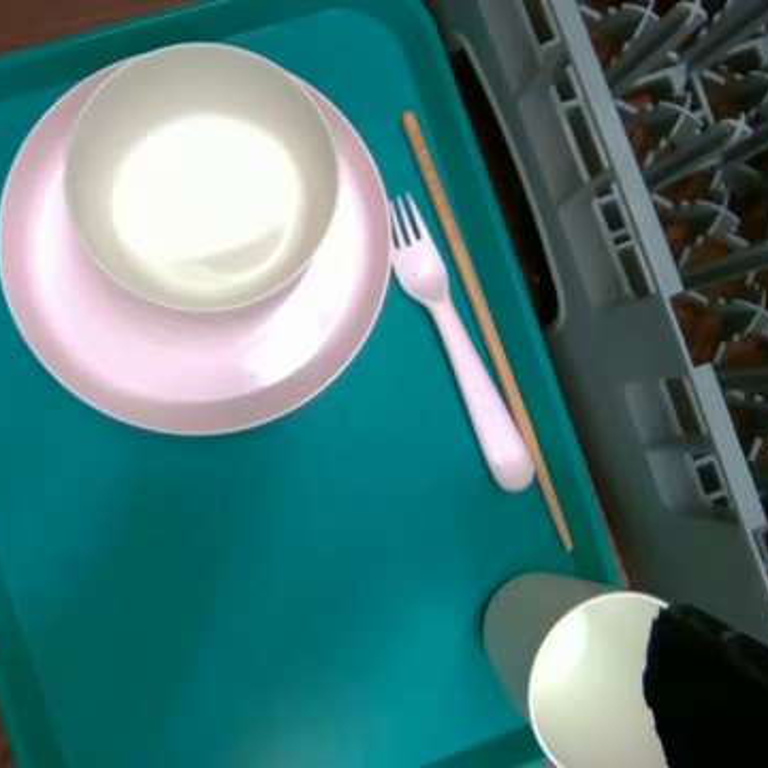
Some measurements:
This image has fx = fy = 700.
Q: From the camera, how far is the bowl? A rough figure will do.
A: I'd say 343 millimetres.
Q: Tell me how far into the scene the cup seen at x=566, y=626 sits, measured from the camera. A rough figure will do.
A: It's 272 millimetres away.
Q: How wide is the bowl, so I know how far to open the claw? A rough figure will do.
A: It measures about 124 millimetres.
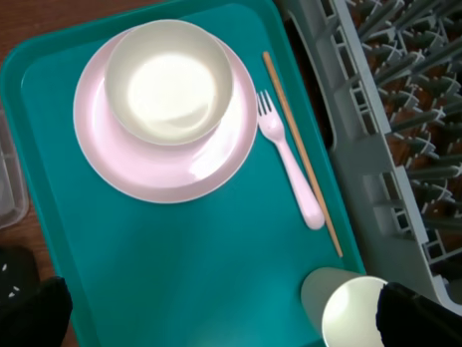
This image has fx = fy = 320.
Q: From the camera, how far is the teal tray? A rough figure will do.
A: I'd say 343 millimetres.
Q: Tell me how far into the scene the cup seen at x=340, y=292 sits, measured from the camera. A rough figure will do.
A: It's 273 millimetres away.
